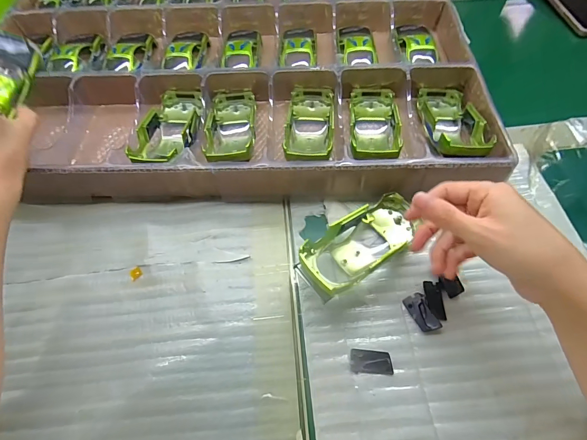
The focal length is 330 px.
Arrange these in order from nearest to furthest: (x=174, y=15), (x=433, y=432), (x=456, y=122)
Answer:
(x=433, y=432) < (x=456, y=122) < (x=174, y=15)

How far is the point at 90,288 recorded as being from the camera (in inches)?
12.70

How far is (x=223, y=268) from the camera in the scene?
323 mm

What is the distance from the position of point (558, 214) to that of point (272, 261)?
297 mm

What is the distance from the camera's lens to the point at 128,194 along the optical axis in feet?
1.169

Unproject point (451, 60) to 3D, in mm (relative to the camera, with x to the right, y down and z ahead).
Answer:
(219, -222, 459)

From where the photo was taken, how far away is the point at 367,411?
0.254 metres

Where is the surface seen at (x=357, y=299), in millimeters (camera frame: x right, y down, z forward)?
(59, 73, 302)

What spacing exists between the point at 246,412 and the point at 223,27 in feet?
1.578

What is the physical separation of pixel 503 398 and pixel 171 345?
27.2cm

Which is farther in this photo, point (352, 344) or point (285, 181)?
point (285, 181)

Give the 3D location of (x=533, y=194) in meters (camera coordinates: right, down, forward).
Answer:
(0.254, -0.027, 0.350)

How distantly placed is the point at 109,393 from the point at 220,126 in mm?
301

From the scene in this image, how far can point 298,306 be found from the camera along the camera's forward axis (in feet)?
0.998

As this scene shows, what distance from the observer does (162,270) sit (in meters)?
0.325

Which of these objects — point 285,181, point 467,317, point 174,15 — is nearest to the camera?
point 467,317

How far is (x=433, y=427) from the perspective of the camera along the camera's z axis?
25.0 centimetres

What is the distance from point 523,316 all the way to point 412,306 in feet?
0.290

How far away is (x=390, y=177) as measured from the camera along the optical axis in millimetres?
327

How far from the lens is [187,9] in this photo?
0.483 meters

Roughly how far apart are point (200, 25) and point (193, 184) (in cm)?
30.2

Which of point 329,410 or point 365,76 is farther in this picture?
point 365,76

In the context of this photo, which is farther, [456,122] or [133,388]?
[456,122]
